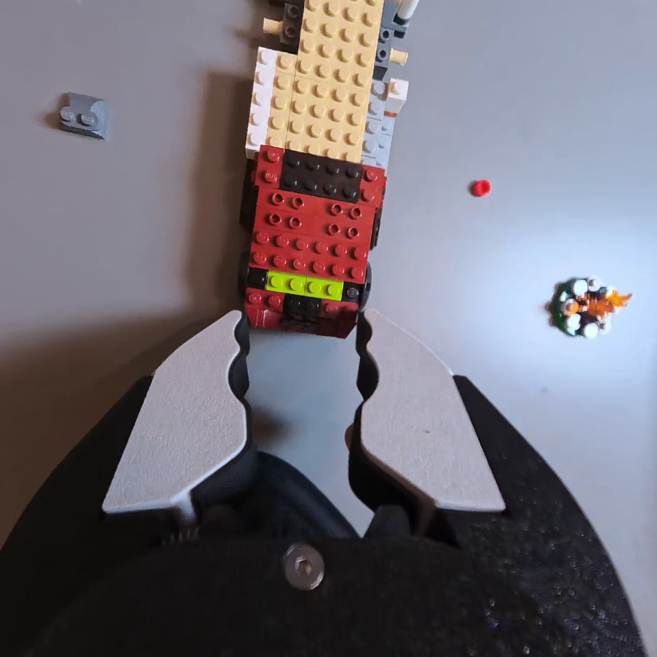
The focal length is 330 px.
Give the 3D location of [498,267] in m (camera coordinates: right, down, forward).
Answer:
(0.087, -0.031, 0.181)

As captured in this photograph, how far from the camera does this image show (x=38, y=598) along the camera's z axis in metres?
0.045

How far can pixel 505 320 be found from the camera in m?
0.184

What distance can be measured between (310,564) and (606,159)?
238 mm

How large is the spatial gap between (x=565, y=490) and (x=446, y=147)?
6.32 inches

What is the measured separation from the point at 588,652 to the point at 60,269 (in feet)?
0.642

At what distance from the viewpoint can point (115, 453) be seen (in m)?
0.067

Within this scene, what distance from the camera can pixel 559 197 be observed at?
0.607ft

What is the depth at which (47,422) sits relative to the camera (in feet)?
0.471

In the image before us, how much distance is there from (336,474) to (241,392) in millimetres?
94

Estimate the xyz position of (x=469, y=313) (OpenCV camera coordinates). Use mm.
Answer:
(72, -7, 180)

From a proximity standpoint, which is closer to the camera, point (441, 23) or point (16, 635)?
point (16, 635)

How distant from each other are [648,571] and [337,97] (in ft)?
1.026

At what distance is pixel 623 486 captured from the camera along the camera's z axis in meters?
0.204

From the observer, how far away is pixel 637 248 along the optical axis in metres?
0.195

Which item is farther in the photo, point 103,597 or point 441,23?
point 441,23

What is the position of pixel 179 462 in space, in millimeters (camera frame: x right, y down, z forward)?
(-31, 28, 66)

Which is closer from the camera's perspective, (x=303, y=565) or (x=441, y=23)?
(x=303, y=565)

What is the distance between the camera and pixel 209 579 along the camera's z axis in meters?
0.046

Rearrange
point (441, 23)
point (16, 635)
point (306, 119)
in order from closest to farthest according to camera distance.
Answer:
point (16, 635) → point (306, 119) → point (441, 23)

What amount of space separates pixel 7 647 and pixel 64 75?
194mm

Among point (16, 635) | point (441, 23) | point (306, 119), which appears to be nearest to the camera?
point (16, 635)

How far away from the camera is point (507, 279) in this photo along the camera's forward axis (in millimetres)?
183
